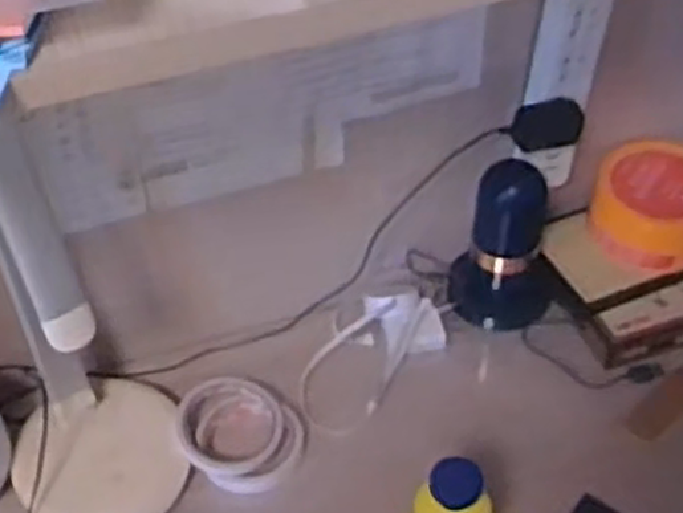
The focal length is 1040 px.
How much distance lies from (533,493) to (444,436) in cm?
8.5

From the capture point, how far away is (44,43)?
423 millimetres

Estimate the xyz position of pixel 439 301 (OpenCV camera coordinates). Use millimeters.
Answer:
(91, 42, 973)

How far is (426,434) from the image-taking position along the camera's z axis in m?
0.868

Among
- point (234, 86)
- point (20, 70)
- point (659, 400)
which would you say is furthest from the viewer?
point (659, 400)

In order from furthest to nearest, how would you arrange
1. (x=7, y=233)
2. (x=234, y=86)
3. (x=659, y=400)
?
(x=659, y=400) → (x=234, y=86) → (x=7, y=233)

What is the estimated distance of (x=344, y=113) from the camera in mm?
845

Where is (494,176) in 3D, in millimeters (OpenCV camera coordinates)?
(129, -67, 892)

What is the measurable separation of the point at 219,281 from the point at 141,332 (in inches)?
3.33

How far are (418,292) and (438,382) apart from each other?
91 millimetres

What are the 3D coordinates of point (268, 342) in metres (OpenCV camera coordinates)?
(-0.065, 0.077, 0.925)

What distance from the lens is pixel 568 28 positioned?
32.83 inches

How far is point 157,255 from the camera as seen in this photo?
859 millimetres

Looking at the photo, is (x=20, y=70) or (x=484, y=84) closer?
(x=20, y=70)

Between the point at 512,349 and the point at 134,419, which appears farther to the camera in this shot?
the point at 512,349

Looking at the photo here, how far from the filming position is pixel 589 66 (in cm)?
84.7

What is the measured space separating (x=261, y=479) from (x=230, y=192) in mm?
239

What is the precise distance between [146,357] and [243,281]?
115 mm

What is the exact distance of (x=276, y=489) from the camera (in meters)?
0.848

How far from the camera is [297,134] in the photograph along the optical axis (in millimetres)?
842

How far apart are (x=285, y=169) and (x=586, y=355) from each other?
0.320m

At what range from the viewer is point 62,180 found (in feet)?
2.572

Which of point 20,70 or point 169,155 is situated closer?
point 20,70
